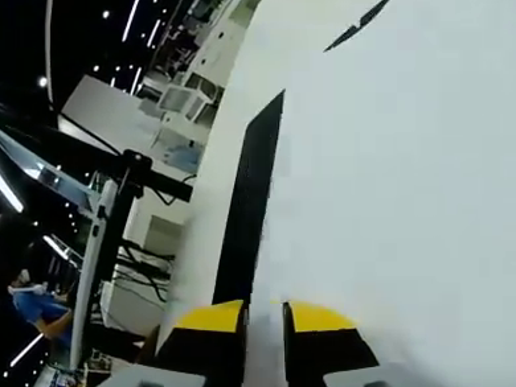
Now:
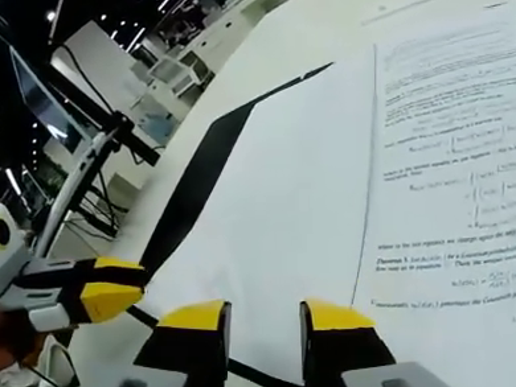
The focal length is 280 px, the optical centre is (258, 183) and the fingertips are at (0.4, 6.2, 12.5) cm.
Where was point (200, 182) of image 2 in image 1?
[254, 194]
